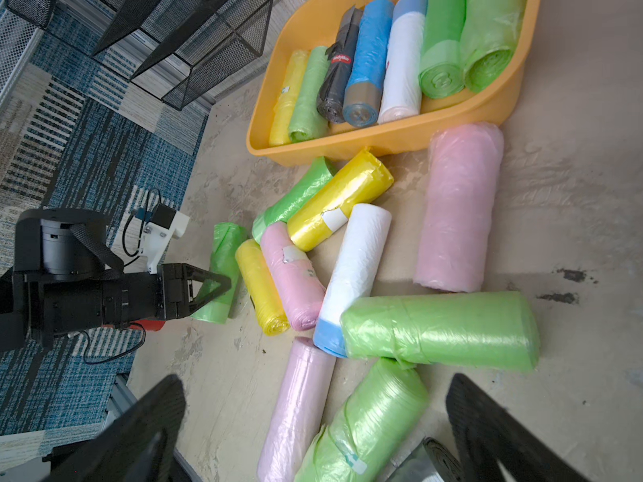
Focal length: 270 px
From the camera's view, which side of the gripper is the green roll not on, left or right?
left
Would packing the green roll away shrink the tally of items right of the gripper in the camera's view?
yes
